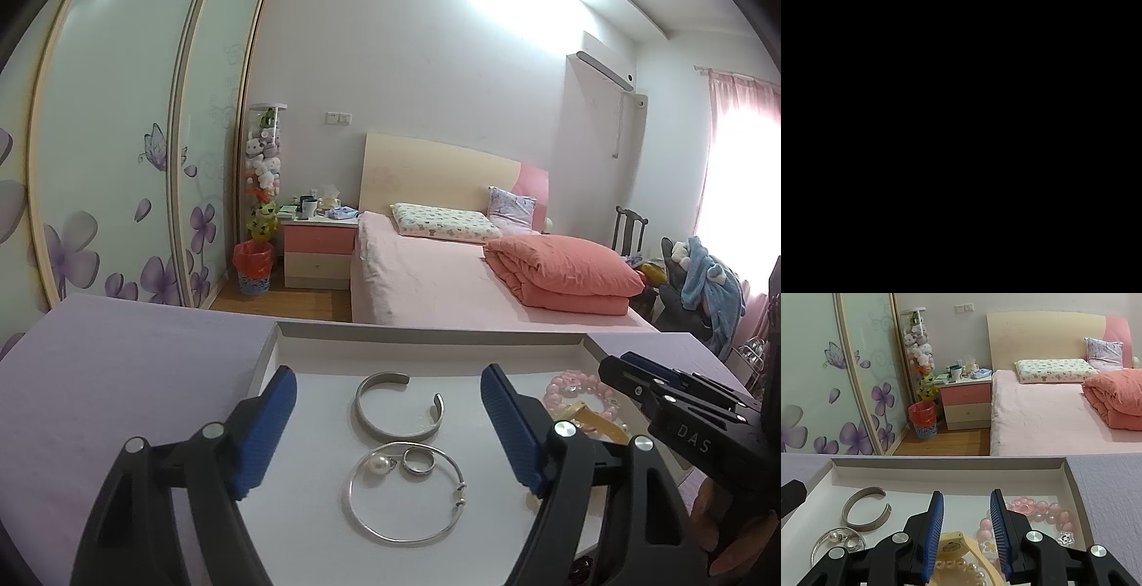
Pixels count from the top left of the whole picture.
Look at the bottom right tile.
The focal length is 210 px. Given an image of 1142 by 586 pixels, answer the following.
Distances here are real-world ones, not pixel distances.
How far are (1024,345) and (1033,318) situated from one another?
0.942 ft

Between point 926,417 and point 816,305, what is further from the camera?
point 926,417

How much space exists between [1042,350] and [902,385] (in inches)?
55.77

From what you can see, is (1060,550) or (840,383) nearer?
(1060,550)

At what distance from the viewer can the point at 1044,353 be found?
1.79 m

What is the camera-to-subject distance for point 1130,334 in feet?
5.00

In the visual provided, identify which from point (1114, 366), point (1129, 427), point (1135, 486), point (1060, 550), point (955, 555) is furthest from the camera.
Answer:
point (1114, 366)

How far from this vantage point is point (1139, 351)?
1.58 meters

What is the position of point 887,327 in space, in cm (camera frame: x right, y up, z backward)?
(-70.4, 105.9, -174.8)

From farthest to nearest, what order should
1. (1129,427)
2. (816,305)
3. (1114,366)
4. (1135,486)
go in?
(1114,366)
(816,305)
(1129,427)
(1135,486)

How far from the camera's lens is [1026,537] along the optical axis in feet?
0.24

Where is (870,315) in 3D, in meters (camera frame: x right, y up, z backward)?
(-0.766, 1.040, -1.470)

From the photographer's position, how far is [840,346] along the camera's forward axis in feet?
3.90

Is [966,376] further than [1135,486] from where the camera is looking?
Yes

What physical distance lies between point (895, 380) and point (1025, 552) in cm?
207.5

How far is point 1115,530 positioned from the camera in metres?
0.16

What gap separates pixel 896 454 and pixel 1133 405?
5.785ft

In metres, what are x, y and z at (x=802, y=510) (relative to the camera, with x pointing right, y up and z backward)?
(-0.215, -0.094, -0.219)

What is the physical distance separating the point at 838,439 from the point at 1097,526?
1397 mm

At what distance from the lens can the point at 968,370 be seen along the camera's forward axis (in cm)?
192.2

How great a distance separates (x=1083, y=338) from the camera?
5.372ft

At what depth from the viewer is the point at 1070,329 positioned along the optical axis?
5.356ft

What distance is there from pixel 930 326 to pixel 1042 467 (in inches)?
82.18
